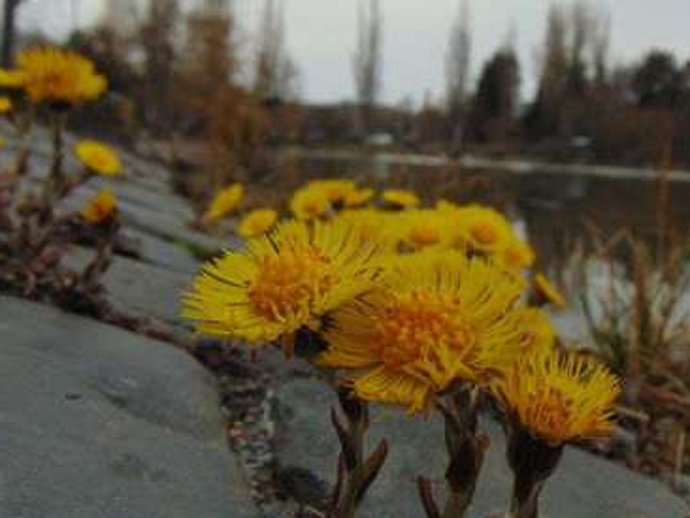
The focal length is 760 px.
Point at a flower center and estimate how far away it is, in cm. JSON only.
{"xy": [423, 332], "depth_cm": 10.2}
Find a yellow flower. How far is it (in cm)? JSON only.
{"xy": [423, 328], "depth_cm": 10.3}
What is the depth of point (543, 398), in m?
0.104
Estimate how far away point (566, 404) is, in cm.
10.4
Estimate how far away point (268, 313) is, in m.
0.109
